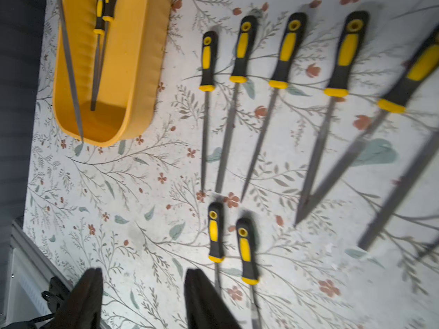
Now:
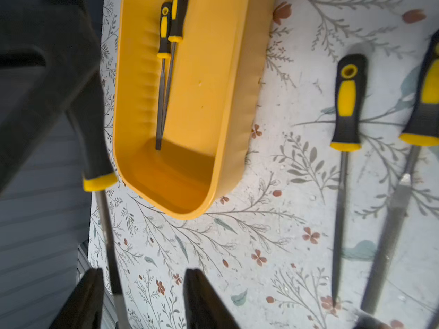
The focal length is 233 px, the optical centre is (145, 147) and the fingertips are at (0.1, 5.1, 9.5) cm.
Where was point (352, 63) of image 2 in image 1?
[208, 36]
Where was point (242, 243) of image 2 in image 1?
[152, 171]
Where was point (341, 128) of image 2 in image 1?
[204, 76]
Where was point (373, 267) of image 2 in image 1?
[220, 163]
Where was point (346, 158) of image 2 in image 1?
[208, 96]
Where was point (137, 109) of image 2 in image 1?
[77, 74]
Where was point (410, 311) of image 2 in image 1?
[236, 183]
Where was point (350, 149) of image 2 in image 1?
[209, 89]
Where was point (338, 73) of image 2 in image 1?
[203, 42]
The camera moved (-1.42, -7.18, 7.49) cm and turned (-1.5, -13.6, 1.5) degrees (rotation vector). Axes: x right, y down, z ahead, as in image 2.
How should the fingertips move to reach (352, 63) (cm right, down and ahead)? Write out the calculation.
In image 1: (208, 36)
Lens distortion: small
With the camera's turn undone = (208, 36) rotated by (1.5, 13.6, -1.5) degrees = (271, 14)
Parallax in x = 271 - 352 = -81 px
Pixels from centre = 271 - 145 = 126 px
Depth = (focal length * move right - pixels from centre * move ahead) / parallax = (233 * (-1.42) - 126 * 7.49) / (-81) = (-330.86 - 943.74) / (-81) = -1274.6 / (-81) = 15.7 cm
Right of the camera ~ 14.0 cm
Down from the camera ~ -5.3 cm
From the fingertips = (right, down, depth) - fingertips = (14.0, -5.3, 15.7) - (0.1, 5.1, 9.5) = (13.9, -10.4, 6.2) cm
Between the fingers? no
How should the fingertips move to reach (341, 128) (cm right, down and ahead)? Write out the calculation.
In image 1: (204, 76)
Lens distortion: small
With the camera's turn undone = (204, 76) rotated by (1.5, 13.6, -1.5) degrees = (266, 60)
Parallax in x = 266 - 341 = -75 px
Pixels from centre = 266 - 145 = 121 px
Depth = (focal length * move right - pixels from centre * move ahead) / parallax = (233 * (-1.42) - 121 * 7.49) / (-75) = (-330.86 - 906.29) / (-75) = -1237.15 / (-75) = 16.5 cm
Right of the camera = (x - centre x) * depth / focal length = (341 - 145) * 16.5 / 233 = 13.9 cm
Down from the camera = (y - centre y) * depth / focal length = (128 - 147) * 16.5 / 233 = -1.3 cm
From the fingertips = (right, down, depth) - fingertips = (13.9, -1.3, 16.5) - (0.1, 5.1, 9.5) = (13.8, -6.4, 7.0) cm
Between the fingers? no
